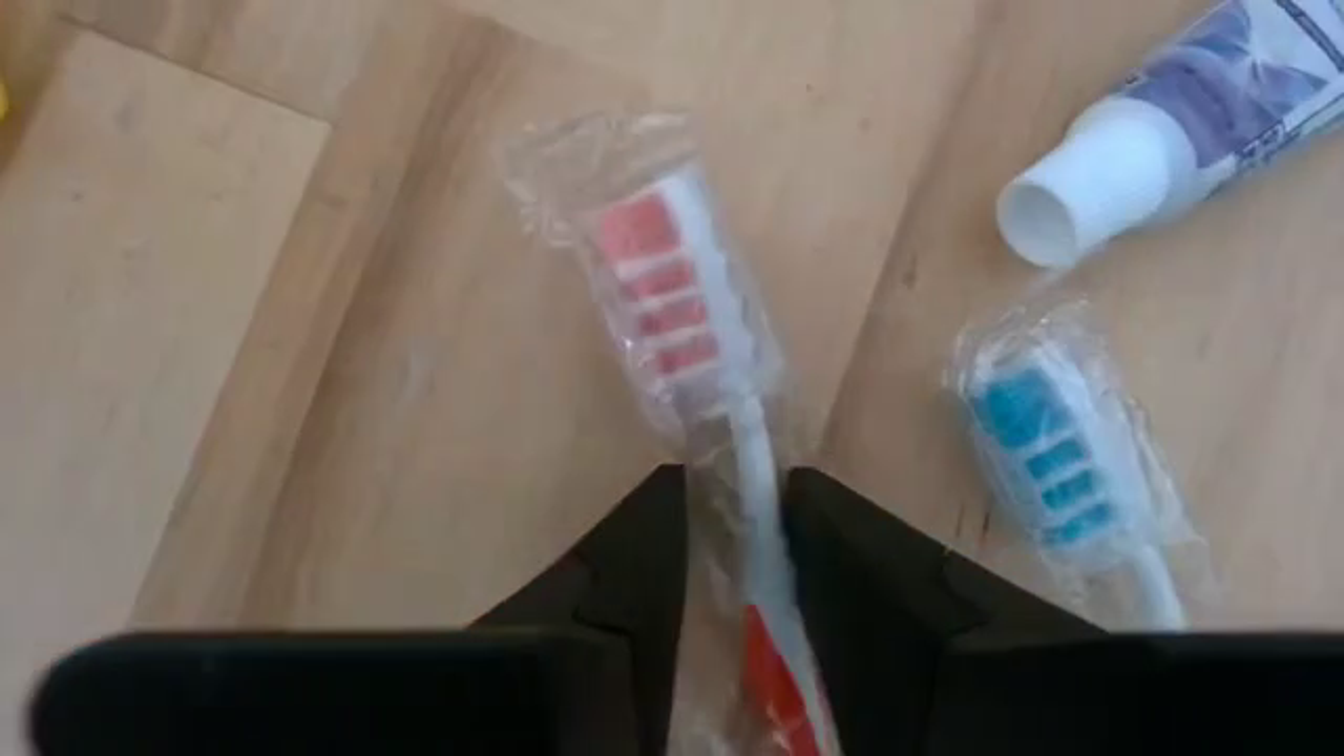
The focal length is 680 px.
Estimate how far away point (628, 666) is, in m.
0.058
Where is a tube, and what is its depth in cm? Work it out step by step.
Pixel: (1233, 93)
Edge pixels: (1142, 65), (1216, 192)
Apparent span = √((1216 - 1142)² + (192 - 65)²) = 147 px
Actual span ≈ 2.2 cm
Depth = focal length × actual span / apparent span = 680 × 2.2 / 147 = 10.2 cm
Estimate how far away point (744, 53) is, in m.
0.111
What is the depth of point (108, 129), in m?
0.101
